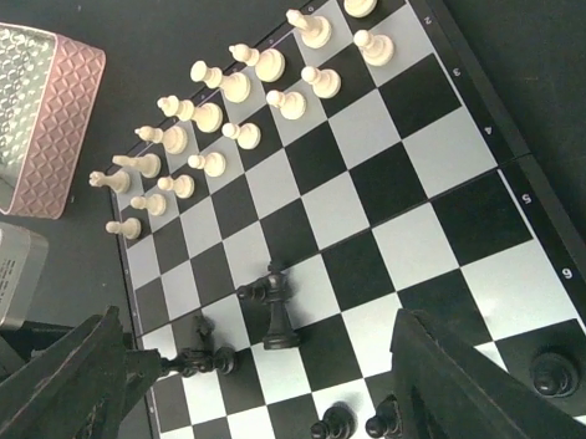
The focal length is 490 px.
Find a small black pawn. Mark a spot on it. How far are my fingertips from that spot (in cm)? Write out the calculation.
Where the fingertips would meet: pixel (257, 339), depth ≈ 9.6 cm
Small black pawn: pixel (336, 427), depth ≈ 22.7 cm
Ahead = object depth − fingertip depth = 22.7 − 9.6 = 13.1 cm
Right of the fingertips ≈ 4.1 cm
Down from the fingertips ≈ 8.7 cm
Straight-line distance = √(ahead² + right² + down²) = √(13.1² + 4.1² + 8.7²) = 16.3 cm
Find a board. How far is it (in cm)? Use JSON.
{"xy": [404, 194], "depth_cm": 23.0}
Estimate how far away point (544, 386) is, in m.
0.180
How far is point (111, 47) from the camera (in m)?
0.457
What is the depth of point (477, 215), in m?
0.207
